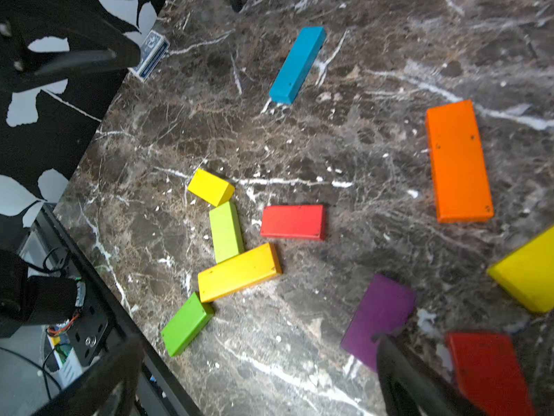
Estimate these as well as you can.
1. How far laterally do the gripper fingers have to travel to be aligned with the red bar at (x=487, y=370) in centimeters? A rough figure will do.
right 14 centimetres
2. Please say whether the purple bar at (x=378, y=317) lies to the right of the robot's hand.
yep
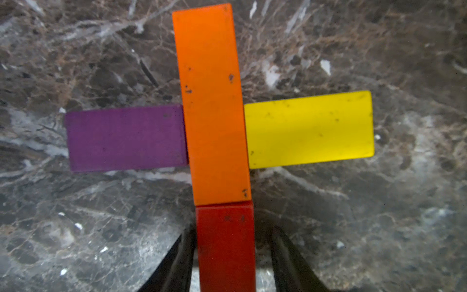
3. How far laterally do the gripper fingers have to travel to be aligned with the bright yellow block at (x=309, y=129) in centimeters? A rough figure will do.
right 4 centimetres
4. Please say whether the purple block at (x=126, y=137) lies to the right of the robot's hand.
nope
